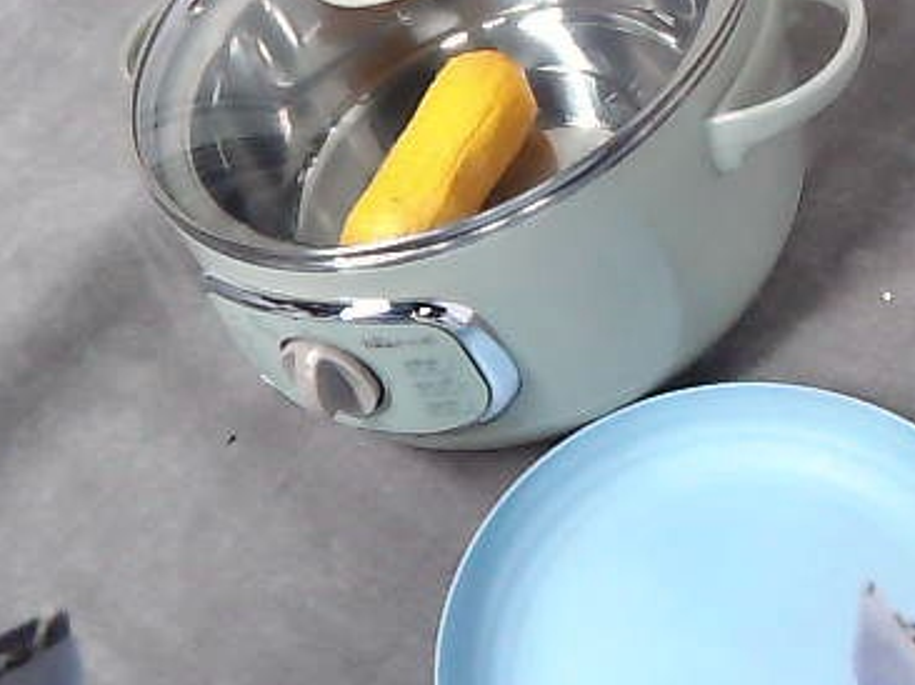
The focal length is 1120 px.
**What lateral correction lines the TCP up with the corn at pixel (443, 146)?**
Left: 12 millimetres

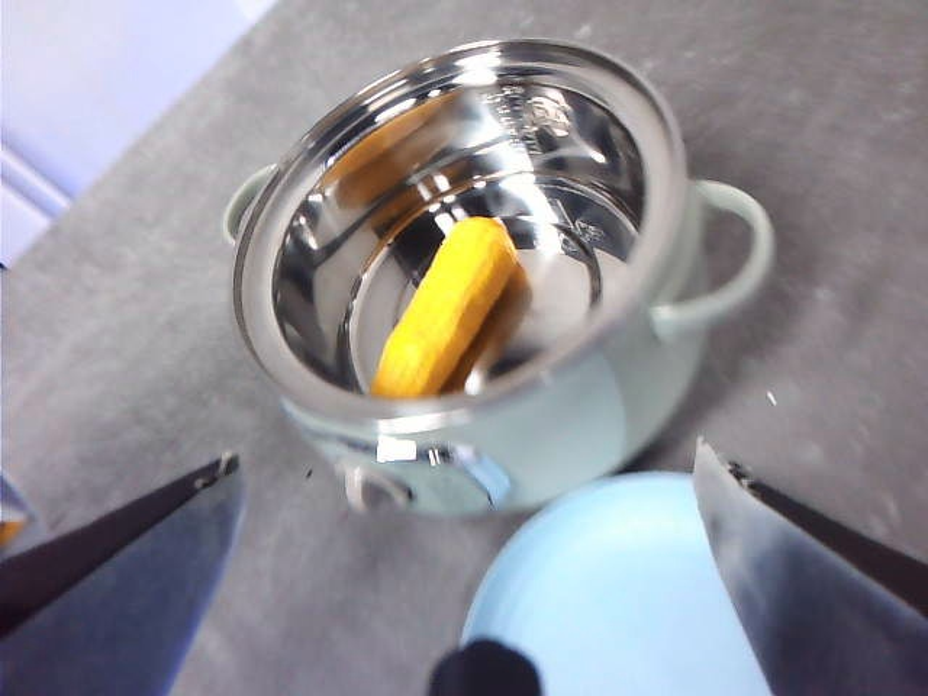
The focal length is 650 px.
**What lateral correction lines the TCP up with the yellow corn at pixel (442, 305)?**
Left: 17 millimetres

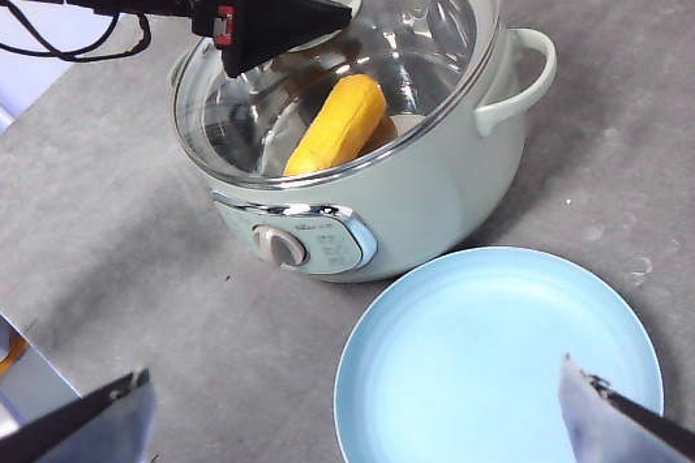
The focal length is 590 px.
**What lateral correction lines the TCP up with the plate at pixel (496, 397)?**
Right: 86 millimetres

